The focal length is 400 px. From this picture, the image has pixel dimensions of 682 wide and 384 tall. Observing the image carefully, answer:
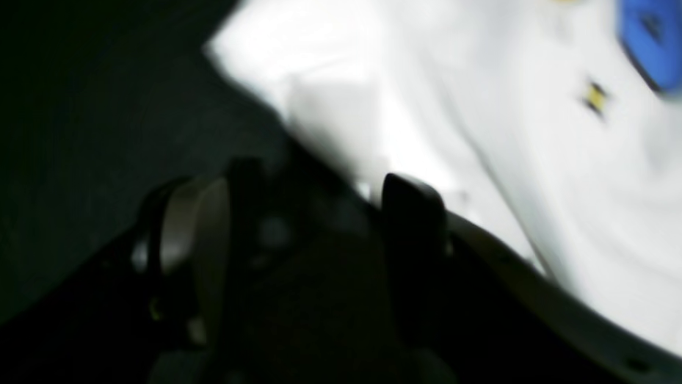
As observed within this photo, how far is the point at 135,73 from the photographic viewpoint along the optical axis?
0.170 m

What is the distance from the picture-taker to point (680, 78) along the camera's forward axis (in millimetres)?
209

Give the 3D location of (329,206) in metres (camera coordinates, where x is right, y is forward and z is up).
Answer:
(-0.006, 0.193, -0.007)

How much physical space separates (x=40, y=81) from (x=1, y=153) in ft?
0.117

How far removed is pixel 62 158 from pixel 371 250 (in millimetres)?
147

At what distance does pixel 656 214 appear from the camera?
0.208m

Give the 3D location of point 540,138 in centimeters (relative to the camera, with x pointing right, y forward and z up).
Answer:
(9.0, 19.3, 2.4)

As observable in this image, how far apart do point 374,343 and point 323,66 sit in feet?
0.444

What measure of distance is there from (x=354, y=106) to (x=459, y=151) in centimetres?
5.4

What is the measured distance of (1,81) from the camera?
0.158 m

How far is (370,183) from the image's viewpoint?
190mm

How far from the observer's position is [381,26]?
0.189 metres

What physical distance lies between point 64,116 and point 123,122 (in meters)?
0.025

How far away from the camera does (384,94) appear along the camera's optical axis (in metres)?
0.190

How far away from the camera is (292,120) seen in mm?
183

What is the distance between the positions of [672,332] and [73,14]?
0.321m

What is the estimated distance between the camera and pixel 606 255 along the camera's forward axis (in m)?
0.203

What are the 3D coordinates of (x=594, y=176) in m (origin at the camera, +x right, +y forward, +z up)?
(0.118, 0.201, 0.007)
